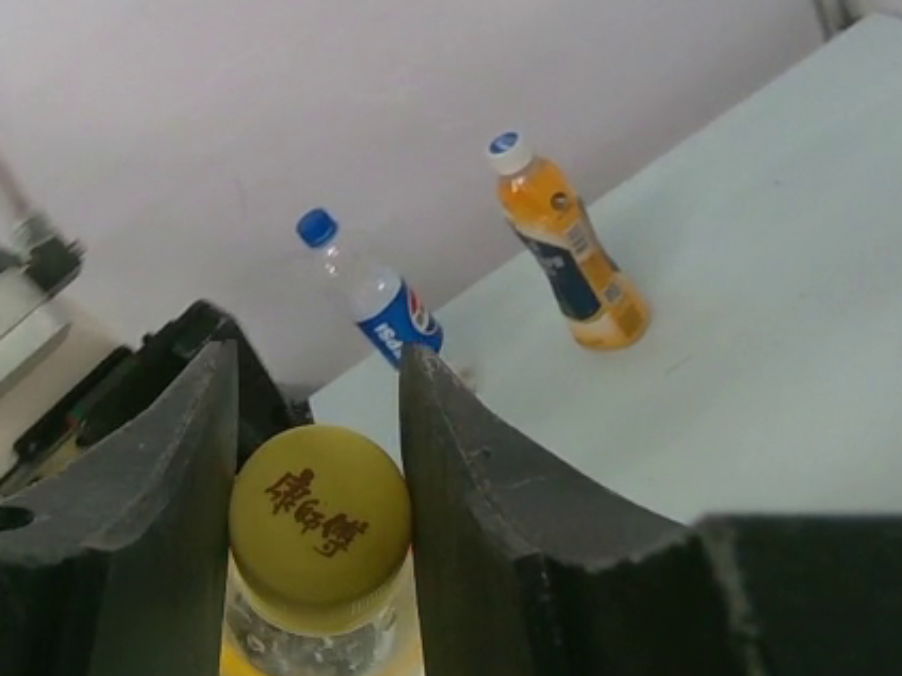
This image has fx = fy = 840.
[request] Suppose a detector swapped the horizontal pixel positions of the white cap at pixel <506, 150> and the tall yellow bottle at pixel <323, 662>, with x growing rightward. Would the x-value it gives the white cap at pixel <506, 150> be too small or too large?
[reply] too small
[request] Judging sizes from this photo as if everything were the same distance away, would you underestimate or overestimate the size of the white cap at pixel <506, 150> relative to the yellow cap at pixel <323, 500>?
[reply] underestimate
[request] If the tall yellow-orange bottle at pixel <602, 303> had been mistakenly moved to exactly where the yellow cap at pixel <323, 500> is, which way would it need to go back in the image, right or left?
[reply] right
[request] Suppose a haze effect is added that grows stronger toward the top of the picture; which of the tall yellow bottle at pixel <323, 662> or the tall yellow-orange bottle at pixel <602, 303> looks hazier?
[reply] the tall yellow-orange bottle
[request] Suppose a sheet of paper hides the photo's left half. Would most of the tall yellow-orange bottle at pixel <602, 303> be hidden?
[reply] no
